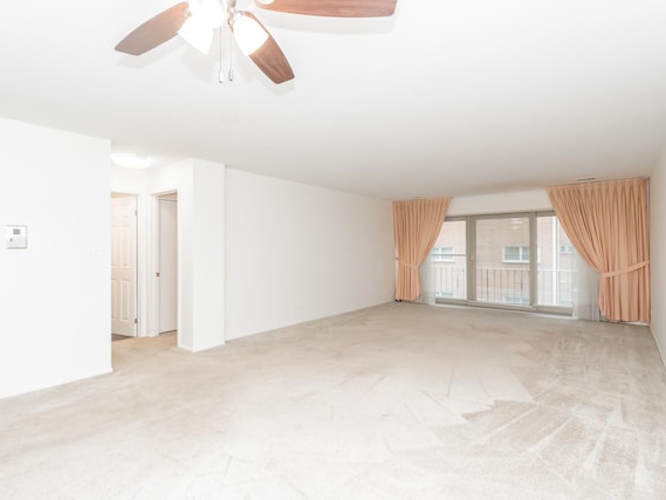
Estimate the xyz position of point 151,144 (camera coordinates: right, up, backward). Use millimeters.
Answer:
(-1918, 1114, -3860)

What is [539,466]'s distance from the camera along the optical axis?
82.3 inches

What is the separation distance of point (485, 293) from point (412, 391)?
4995 mm

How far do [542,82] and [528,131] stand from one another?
1115 mm

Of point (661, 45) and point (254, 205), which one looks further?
point (254, 205)

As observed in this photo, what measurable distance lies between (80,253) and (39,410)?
140cm

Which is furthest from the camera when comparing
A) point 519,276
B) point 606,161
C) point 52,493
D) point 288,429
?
point 519,276

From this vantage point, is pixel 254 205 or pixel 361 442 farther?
pixel 254 205

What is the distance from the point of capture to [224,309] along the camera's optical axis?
4.85m

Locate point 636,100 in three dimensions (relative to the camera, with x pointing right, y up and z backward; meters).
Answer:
(2.29, 1.13, -2.77)

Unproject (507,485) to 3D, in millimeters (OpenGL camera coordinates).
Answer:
(921, -1243, -1934)

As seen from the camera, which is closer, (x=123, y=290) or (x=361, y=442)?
(x=361, y=442)

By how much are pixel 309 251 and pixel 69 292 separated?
3.57m

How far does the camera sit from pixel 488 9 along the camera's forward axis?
67.4 inches

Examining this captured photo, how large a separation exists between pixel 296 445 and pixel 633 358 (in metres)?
3.97

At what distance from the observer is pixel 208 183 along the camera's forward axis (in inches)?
182

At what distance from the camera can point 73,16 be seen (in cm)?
176

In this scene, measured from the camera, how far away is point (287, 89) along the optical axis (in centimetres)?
254

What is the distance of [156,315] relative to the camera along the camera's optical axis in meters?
5.31

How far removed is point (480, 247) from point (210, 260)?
545 cm

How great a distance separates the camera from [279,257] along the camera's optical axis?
18.8 ft

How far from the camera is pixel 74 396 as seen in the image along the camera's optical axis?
3106mm

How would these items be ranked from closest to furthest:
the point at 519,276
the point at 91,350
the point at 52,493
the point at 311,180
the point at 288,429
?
the point at 52,493
the point at 288,429
the point at 91,350
the point at 311,180
the point at 519,276
